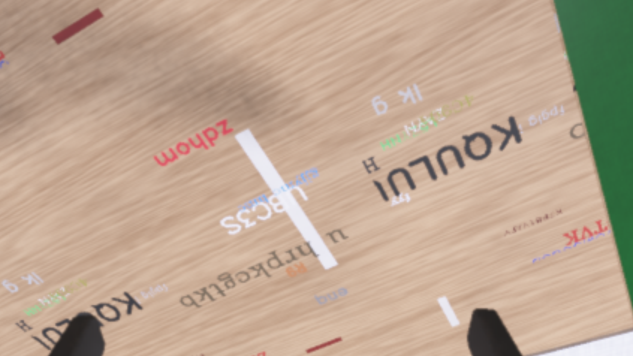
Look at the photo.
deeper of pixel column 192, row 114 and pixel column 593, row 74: pixel column 593, row 74
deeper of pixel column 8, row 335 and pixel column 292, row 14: pixel column 8, row 335
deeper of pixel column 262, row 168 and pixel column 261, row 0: pixel column 262, row 168
